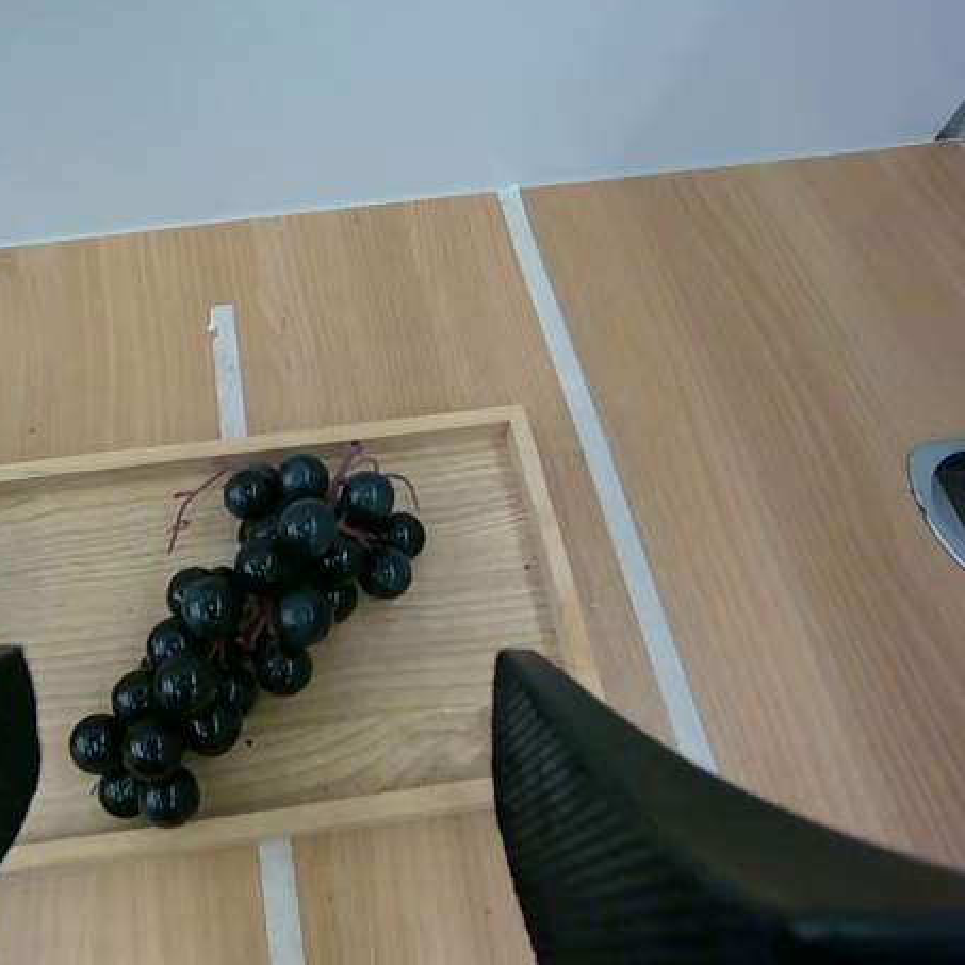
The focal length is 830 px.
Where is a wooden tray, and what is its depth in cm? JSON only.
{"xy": [41, 554], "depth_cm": 34.9}
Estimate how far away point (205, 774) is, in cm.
30.8
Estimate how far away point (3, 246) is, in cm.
44.1
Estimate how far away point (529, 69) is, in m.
0.393
